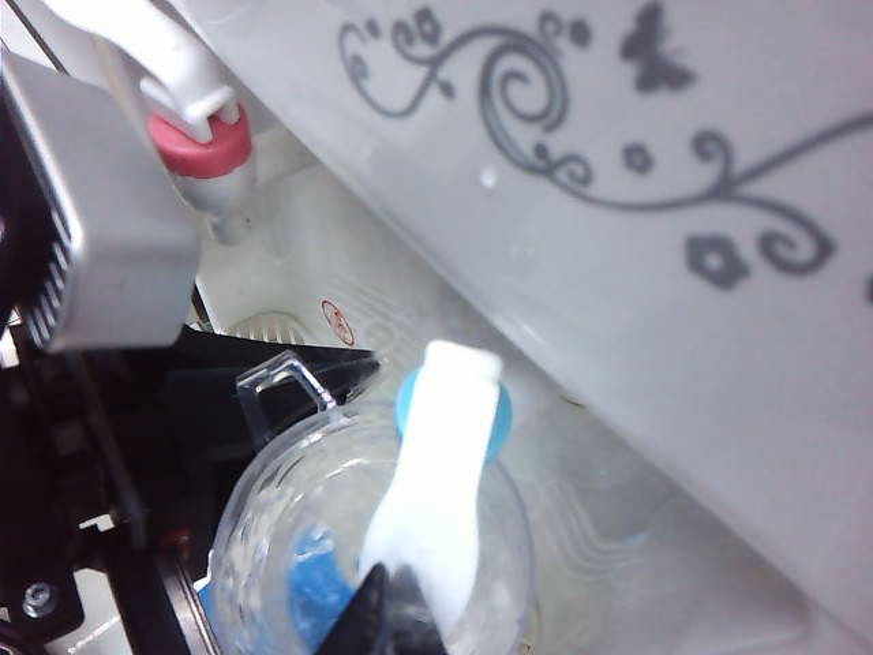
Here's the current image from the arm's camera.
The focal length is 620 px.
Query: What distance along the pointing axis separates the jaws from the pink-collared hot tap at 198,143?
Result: 9.7 cm.
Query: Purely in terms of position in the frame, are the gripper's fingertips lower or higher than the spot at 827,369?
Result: Lower.
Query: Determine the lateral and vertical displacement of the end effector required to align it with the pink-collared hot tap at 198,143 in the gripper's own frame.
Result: 5.6 cm left and 3.8 cm up.
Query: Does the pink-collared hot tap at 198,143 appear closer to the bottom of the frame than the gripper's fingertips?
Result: No.
